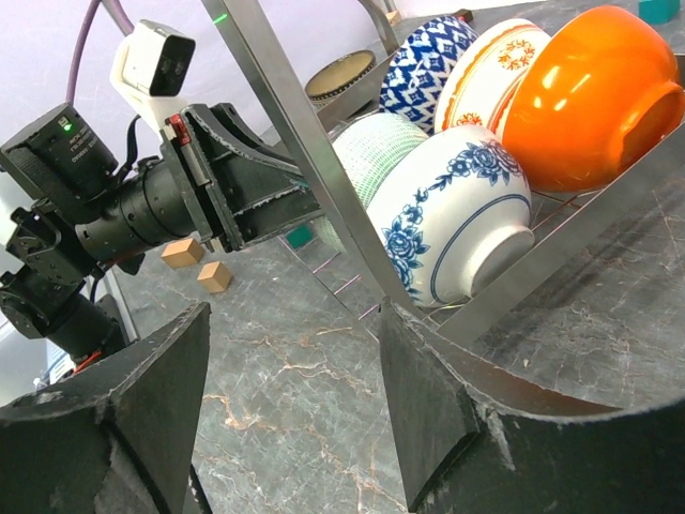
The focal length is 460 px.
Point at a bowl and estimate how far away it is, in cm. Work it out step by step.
Pixel: (598, 102)
Opposite edges: (543, 50), (637, 158)
Apparent span = sqrt((637 - 543)**2 + (158 - 50)**2) = 143 px
True span ~ 8.4 cm
Depth = focal length * true span / apparent span = 460 * 8.4 / 143 = 27.0 cm
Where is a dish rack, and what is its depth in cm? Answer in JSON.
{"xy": [573, 218], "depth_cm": 25.9}
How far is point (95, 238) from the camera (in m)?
0.351
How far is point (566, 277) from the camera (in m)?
0.321
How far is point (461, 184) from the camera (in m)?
0.235
